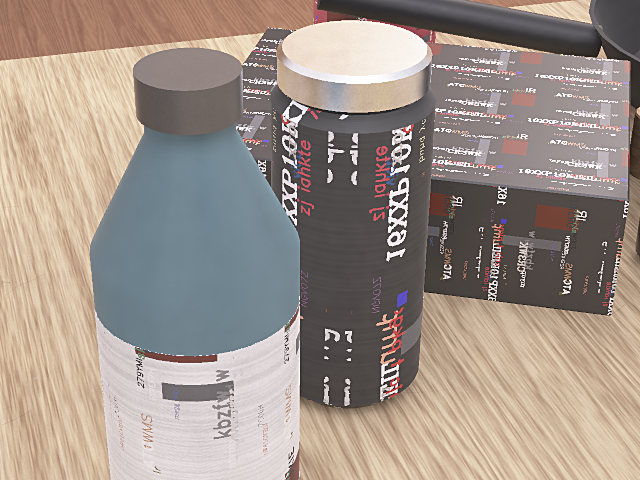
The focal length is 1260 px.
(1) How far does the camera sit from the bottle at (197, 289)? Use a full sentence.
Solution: From where the picture was taken, the bottle at (197, 289) is about 0.348m away.
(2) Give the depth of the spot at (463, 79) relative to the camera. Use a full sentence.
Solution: The distance between the lens and the spot at (463, 79) is 0.650m.
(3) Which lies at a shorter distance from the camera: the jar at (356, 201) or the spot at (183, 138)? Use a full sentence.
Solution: Measured from the camera, the closer of the jar at (356, 201) and the spot at (183, 138) is the spot at (183, 138).
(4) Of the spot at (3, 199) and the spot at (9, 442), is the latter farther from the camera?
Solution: No.
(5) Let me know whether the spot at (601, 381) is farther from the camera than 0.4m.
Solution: Yes.
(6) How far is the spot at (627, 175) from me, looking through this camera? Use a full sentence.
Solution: The image puts the spot at (627, 175) at a depth of 0.561m.
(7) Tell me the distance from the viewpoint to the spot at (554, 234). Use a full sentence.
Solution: The spot at (554, 234) sits 0.559m from the camera.
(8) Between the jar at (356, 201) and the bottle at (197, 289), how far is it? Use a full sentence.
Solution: The estimated distance from the jar at (356, 201) to the bottle at (197, 289) is 0.123m.
